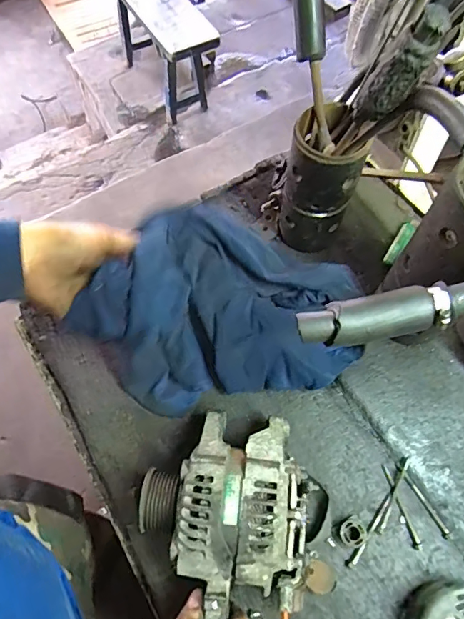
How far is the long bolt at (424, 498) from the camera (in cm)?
45.0
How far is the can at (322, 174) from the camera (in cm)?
51.5
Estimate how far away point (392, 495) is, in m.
0.449
